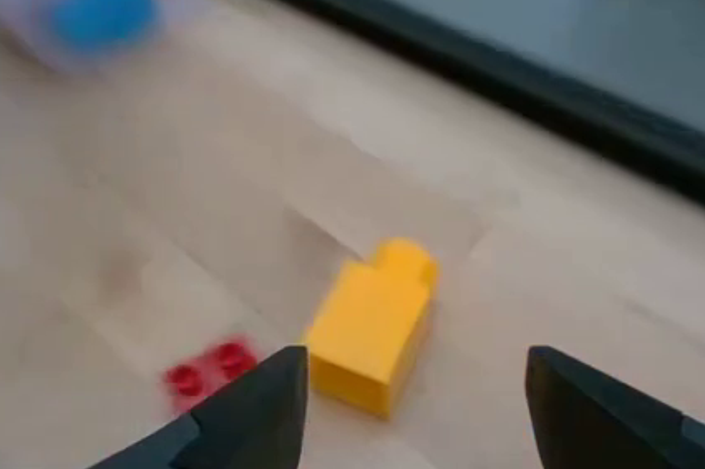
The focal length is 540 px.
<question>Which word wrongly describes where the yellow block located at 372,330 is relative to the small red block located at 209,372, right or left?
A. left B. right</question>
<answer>A. left</answer>
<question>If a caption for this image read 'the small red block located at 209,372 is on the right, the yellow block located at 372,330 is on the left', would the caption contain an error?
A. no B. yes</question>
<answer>B. yes</answer>
